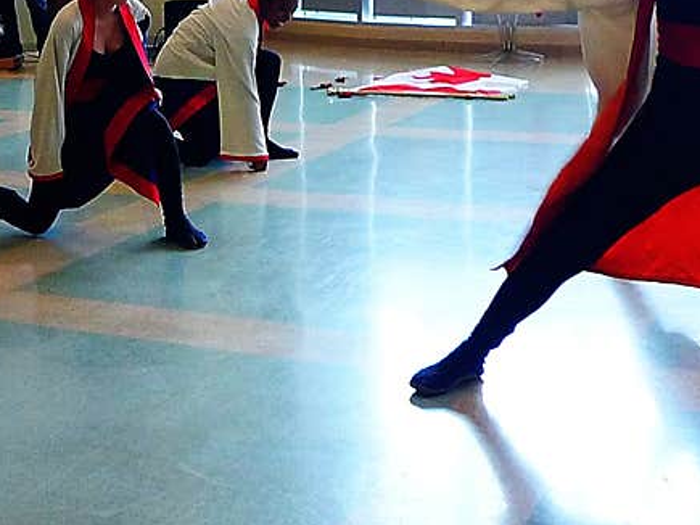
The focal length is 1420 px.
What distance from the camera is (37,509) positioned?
2.62 m

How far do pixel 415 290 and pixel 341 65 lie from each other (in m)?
6.27

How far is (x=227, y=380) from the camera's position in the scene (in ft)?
11.0

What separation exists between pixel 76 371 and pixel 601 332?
1.33m

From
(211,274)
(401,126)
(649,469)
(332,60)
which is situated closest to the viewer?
(649,469)

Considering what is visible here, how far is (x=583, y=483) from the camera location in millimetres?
2708

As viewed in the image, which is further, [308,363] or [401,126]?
[401,126]

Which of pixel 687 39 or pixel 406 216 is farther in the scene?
pixel 406 216

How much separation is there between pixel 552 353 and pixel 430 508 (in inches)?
39.8

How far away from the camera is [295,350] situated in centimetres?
356

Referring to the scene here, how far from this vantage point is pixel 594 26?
3.16m

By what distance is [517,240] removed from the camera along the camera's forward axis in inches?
182

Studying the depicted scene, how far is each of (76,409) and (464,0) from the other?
1.24 meters

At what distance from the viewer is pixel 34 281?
14.2 ft

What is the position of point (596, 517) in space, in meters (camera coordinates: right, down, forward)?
(0.44, 0.45, 2.55)

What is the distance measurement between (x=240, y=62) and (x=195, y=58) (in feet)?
0.98

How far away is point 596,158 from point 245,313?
4.01ft

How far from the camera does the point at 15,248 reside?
15.5ft

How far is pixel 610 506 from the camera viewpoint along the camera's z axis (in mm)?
2598

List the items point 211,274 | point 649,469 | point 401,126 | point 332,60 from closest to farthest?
point 649,469
point 211,274
point 401,126
point 332,60

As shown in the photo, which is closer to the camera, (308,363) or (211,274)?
(308,363)

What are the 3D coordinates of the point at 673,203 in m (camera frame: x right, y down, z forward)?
(0.76, -0.14, 3.33)

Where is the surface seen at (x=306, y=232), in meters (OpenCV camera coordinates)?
(-0.15, -0.10, 4.84)
